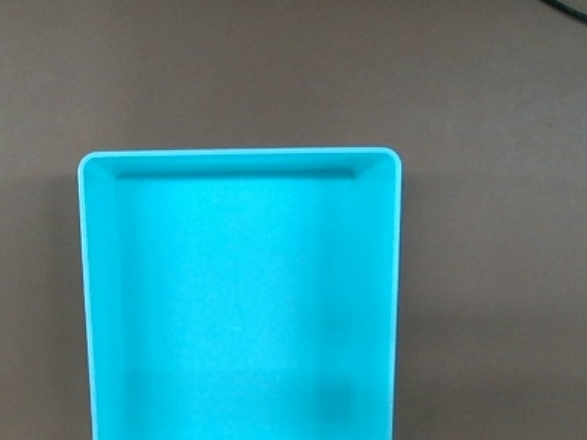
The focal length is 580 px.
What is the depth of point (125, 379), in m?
0.543
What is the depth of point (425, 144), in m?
0.508
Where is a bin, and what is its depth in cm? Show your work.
Location: (241, 156)
Opposite edges: (87, 350), (395, 344)
Size in pixels = sqrt((395 - 87)**2 + (350 - 344)**2) = 308 px
Real size ~ 24.3 cm
Depth = focal length * real size / size in pixels = 580 * 24.3 / 308 = 45.8 cm
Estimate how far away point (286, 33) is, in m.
0.494
